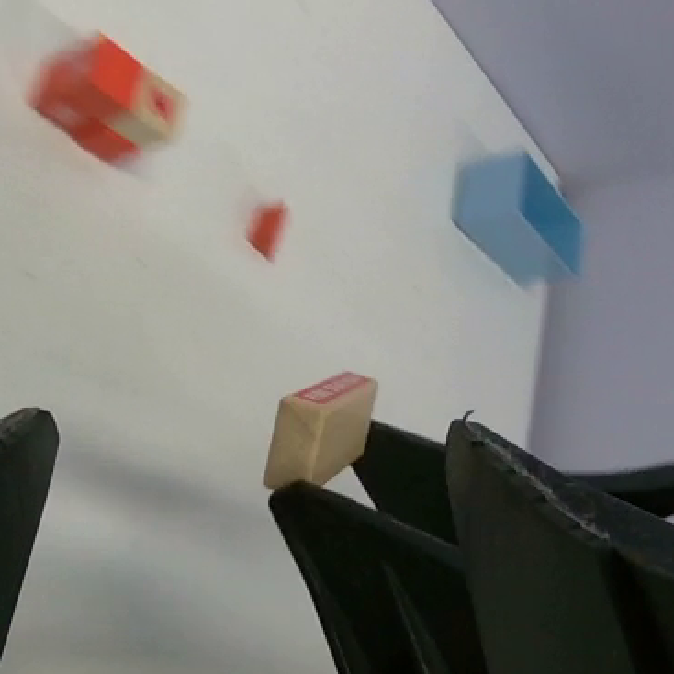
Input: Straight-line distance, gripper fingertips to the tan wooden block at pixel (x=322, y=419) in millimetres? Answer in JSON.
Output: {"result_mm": 60}
